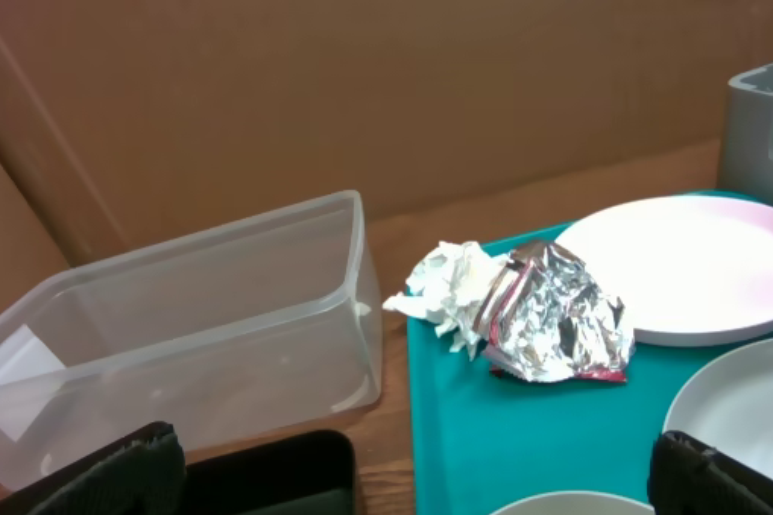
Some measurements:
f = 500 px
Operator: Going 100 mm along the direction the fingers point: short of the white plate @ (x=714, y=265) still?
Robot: yep
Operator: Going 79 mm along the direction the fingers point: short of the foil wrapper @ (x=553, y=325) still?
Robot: yep
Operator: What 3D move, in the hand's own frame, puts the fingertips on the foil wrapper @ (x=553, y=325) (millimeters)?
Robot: right: 83; down: 90; forward: 189
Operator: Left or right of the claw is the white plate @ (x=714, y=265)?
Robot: right
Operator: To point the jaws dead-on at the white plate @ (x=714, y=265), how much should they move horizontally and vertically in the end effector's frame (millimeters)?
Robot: right: 222; down: 83
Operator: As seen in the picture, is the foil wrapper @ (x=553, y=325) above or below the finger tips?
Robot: above
